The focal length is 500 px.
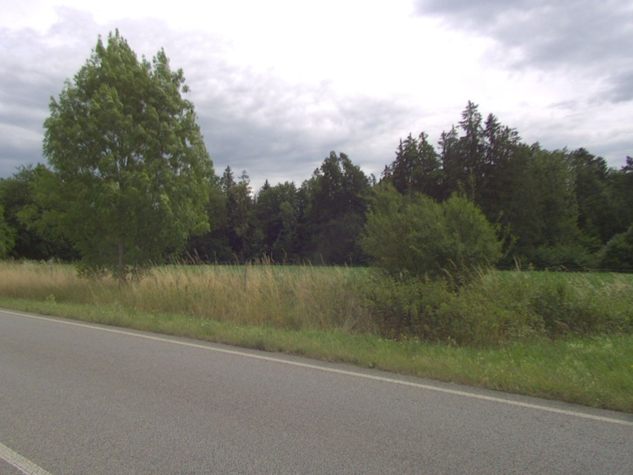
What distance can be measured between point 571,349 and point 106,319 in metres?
8.93

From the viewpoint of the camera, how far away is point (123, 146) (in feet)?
58.6

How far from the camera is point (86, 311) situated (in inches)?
505

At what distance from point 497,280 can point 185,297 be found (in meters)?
7.75

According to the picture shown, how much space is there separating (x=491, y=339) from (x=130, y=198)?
13969mm

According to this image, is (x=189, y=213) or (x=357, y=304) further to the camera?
(x=189, y=213)

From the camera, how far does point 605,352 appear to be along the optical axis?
726cm

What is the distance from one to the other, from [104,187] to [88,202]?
1054 mm

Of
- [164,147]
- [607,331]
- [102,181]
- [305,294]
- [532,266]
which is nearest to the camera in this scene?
[607,331]

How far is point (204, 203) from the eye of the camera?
19.9 m

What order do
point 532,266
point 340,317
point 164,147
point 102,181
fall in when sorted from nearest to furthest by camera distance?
point 532,266
point 340,317
point 102,181
point 164,147

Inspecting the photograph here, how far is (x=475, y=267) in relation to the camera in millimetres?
10698

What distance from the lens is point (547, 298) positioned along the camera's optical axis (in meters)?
10.3

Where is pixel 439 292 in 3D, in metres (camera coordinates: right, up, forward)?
(2.27, -1.00, 9.75)

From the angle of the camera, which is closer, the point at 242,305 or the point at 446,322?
the point at 446,322

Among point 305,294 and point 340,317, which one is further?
point 305,294

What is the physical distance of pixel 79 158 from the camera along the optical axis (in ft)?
56.2

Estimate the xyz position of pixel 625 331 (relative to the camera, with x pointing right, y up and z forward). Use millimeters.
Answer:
(5485, -1635, 9728)

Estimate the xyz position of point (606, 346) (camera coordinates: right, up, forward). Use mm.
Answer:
(4338, -1601, 8152)

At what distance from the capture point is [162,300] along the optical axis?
13.1 meters

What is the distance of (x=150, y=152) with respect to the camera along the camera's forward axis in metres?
18.1

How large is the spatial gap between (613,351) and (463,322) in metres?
2.24

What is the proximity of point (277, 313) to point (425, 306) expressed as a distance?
3265mm
